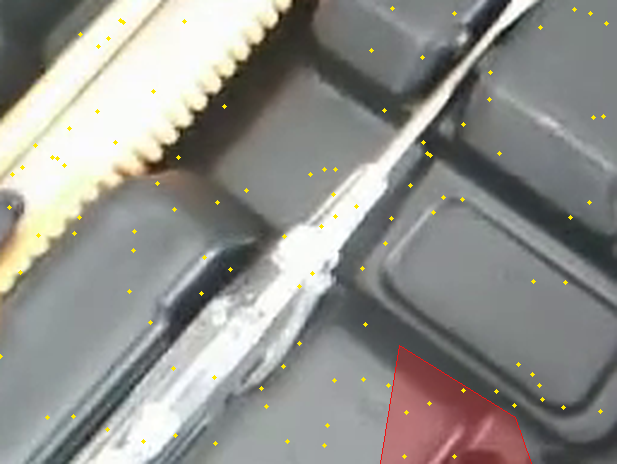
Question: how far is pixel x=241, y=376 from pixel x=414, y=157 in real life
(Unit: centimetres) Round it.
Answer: 5

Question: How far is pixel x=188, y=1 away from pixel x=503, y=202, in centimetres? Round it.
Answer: 6

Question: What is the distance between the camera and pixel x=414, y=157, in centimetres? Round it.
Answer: 19

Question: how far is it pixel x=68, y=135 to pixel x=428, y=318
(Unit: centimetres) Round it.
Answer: 6

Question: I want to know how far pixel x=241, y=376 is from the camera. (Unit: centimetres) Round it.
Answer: 18

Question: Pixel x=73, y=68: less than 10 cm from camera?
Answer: no

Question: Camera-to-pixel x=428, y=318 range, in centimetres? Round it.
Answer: 18

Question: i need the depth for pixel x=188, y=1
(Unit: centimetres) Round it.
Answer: 20

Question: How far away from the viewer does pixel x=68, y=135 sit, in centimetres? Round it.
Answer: 20

